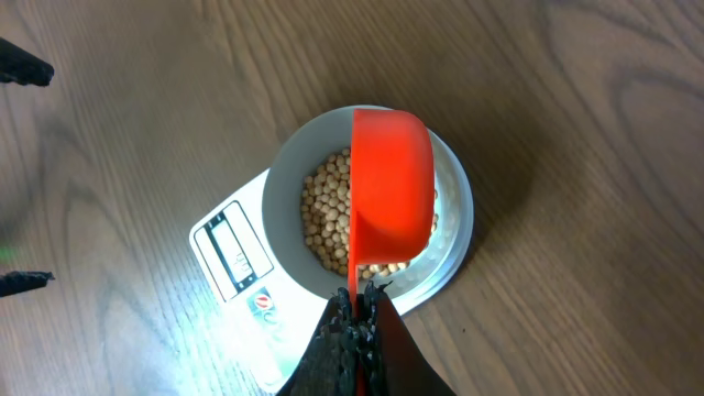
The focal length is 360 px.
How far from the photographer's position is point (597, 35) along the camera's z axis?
274 millimetres

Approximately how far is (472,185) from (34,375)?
1.462ft

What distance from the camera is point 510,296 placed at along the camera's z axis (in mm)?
259

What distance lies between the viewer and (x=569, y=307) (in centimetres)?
24.9

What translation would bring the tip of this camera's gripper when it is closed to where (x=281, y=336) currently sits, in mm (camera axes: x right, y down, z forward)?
(-52, 73, 181)

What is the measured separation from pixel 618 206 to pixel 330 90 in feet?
0.79

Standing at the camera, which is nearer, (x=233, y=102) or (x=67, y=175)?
(x=233, y=102)

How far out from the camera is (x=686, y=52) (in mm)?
258

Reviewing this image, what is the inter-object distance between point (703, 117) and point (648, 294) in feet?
0.43

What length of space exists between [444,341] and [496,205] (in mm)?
110

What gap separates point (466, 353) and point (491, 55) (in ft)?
0.77

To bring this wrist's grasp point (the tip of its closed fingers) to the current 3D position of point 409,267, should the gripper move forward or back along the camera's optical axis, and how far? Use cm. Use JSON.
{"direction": "forward", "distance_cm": 13.9}

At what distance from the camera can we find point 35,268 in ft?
1.20

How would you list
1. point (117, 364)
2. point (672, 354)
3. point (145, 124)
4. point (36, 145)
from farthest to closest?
point (36, 145) → point (145, 124) → point (117, 364) → point (672, 354)

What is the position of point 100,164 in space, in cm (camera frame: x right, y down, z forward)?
(-25.7, -3.3, 36.7)

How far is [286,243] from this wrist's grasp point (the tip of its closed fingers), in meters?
0.14

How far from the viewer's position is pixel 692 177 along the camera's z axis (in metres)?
0.24

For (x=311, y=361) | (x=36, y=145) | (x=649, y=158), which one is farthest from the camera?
(x=36, y=145)

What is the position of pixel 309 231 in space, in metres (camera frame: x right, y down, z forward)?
(-0.027, 0.025, 0.251)

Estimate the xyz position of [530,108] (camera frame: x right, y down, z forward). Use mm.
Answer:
(142, -68, 277)

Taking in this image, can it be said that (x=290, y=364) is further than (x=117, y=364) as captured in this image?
No

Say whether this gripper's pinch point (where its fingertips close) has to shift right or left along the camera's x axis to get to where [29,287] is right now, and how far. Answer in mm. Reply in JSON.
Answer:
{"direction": "left", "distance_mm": 128}

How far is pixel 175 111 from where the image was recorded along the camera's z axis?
0.35 metres

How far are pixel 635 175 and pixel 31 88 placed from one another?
60.2cm

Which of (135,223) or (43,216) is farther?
(43,216)

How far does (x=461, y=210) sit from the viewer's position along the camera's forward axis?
0.775 ft

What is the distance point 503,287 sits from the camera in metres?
0.26
